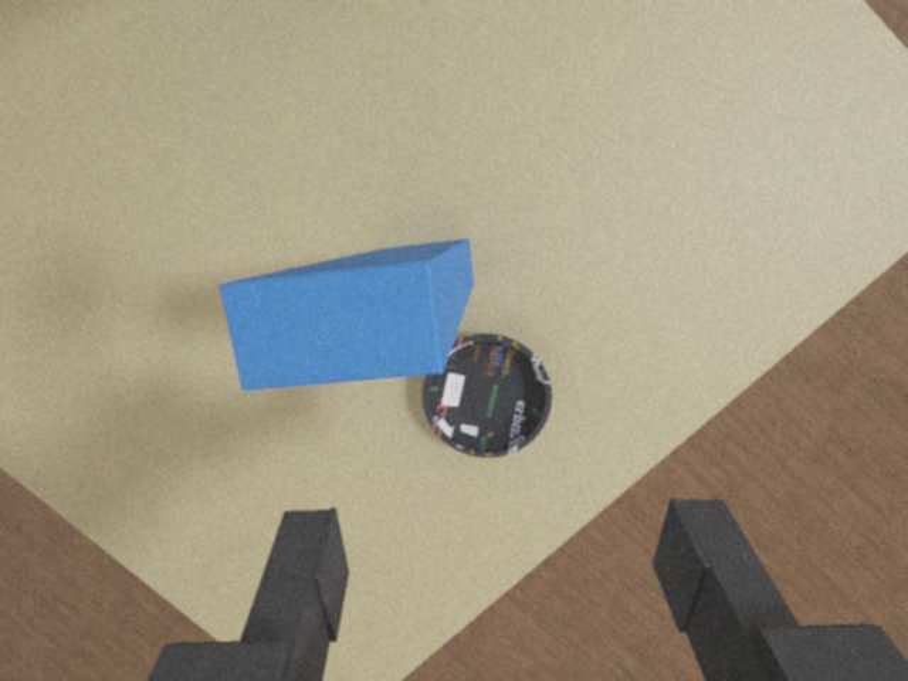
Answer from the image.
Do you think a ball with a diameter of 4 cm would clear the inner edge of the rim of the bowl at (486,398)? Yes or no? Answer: Yes
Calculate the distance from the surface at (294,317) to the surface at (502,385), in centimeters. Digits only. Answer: 23
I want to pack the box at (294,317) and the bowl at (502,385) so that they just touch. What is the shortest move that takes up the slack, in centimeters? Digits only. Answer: 3
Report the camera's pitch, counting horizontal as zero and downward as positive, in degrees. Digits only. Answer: 76
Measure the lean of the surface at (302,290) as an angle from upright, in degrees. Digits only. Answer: 90
